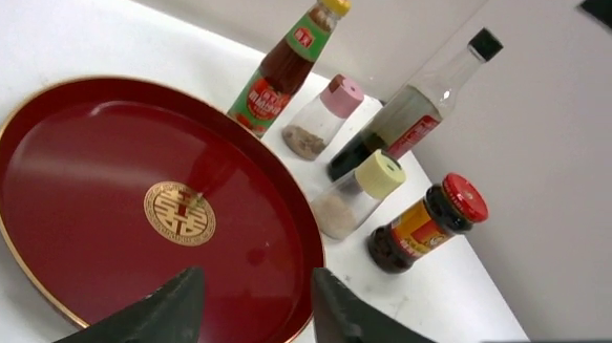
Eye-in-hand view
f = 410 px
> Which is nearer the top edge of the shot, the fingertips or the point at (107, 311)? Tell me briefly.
The fingertips are nearer the top of the shot than the point at (107, 311).
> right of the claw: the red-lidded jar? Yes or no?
yes
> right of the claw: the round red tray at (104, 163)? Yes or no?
no
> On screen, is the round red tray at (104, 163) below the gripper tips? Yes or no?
No.
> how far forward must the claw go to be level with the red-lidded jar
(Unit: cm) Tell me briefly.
About 22.2 cm along the axis.
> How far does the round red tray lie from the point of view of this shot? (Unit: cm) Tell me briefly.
Approximately 35.9 cm.
